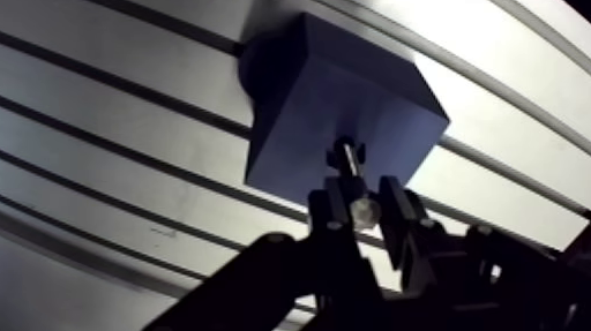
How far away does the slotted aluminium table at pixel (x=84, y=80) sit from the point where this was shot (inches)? 10.2
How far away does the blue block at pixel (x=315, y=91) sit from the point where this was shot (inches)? 7.4
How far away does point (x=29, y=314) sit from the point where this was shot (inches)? 15.6
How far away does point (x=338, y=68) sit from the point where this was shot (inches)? 7.2
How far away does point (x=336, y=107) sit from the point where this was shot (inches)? 7.6
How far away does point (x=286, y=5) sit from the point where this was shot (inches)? 9.2
